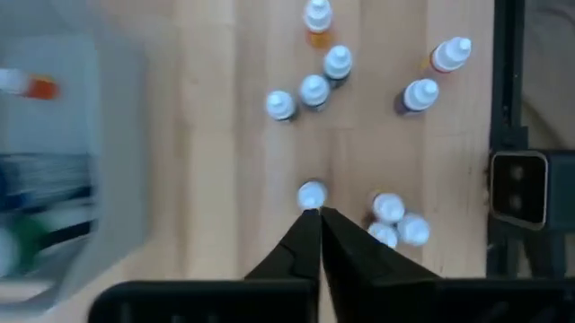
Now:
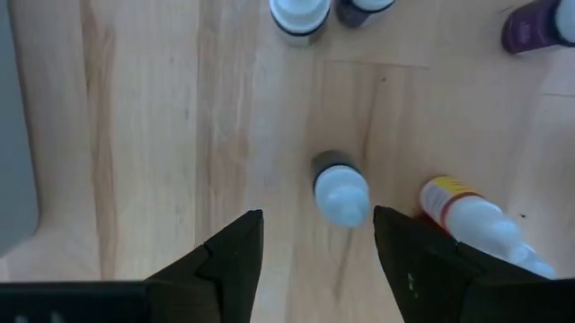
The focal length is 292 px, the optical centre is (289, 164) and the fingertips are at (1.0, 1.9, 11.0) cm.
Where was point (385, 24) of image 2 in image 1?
[330, 108]
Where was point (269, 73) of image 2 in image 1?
[271, 139]
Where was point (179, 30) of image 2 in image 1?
[226, 123]
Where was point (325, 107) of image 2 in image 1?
[304, 154]
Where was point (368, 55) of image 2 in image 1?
[324, 124]
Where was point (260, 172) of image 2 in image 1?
[272, 193]
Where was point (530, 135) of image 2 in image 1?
[424, 159]
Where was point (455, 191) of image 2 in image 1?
[378, 191]
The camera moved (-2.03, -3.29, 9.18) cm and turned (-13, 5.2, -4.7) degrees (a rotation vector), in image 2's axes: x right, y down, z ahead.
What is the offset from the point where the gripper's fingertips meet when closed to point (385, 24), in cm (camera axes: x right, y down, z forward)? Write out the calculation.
Match in image 1: (330, 108)
Lens distortion: small
Without the rotation = (330, 108) rotated by (13, -5.2, 4.7) degrees = (313, 39)
Disparity in x = 313 - 385 = -72 px
Pixels from centre = 313 - 289 = 24 px
Depth = (focal length * move right - pixels from centre * move ahead) / disparity = (292 * (-2.03) - 24 * 9.18) / (-72) = (-592.76 - 220.32) / (-72) = -813.08 / (-72) = 11.3 cm
Right of the camera = (x - centre x) * depth / focal length = (385 - 289) * 11.3 / 292 = 3.7 cm
Down from the camera = (y - centre y) * depth / focal length = (24 - 164) * 11.3 / 292 = -5.4 cm
Offset = (right, down, depth) - fingertips = (3.7, -5.4, 11.3) - (1.0, 1.9, 11.0) = (2.7, -7.3, 0.3) cm
Between the fingers? no
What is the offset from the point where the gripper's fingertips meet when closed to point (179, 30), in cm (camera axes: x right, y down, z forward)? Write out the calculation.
Match in image 1: (226, 123)
Lens distortion: small, but the shift is too small to rely on once the turn is undone
Depth by eye ≈ 11.4 cm
Right of the camera = (x - centre x) * depth / focal length = (179 - 289) * 11.4 / 292 = -4.3 cm
Down from the camera = (y - centre y) * depth / focal length = (30 - 164) * 11.4 / 292 = -5.2 cm
Offset = (right, down, depth) - fingertips = (-4.3, -5.2, 11.4) - (1.0, 1.9, 11.0) = (-5.3, -7.1, 0.4) cm
Between the fingers? no
